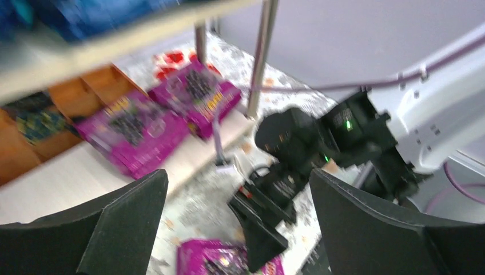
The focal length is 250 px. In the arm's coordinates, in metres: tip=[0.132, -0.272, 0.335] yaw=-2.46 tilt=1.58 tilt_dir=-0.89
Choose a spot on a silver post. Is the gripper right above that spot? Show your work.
Silver post: pixel (266, 17)
Spot straight below the gripper: (218, 273)
Error right in the picture ≈ 0.044 m
Error up in the picture ≈ 0.316 m
Picture right, in the arm's axes = (cos(yaw), sin(yaw)) = (cos(-2.46), sin(-2.46)) = (-0.777, -0.630)
Picture up, in the arm's axes = (-sin(yaw), cos(yaw)) = (0.630, -0.777)
Move = error right * picture right + error up * picture up = 0.044 * (-0.777, -0.630) + 0.316 * (0.630, -0.777) = (0.165, -0.273) m
Target = tip + move = (0.132, -0.272) + (0.165, -0.273) = (0.297, -0.545) m
Length of the move = sqrt(0.165^2 + (-0.273)^2) = 0.319 m
Lined up (within 0.02 m)? 0.319 >= 0.02, so no
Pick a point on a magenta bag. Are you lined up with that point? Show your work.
Magenta bag: pixel (191, 93)
Spot straight below the gripper: (218, 273)
Error right in the picture ≈ -0.080 m
Error up in the picture ≈ 0.317 m
Picture right, in the arm's axes = (cos(yaw), sin(yaw)) = (cos(-2.46), sin(-2.46)) = (-0.777, -0.630)
Picture up, in the arm's axes = (-sin(yaw), cos(yaw)) = (0.630, -0.777)
Move = error right * picture right + error up * picture up = -0.080 * (-0.777, -0.630) + 0.317 * (0.630, -0.777) = (0.262, -0.196) m
Target = tip + move = (0.132, -0.272) + (0.262, -0.196) = (0.394, -0.468) m
Length of the move = sqrt(0.262^2 + (-0.196)^2) = 0.327 m
Lined up (within 0.02 m)? 0.327 >= 0.02, so no
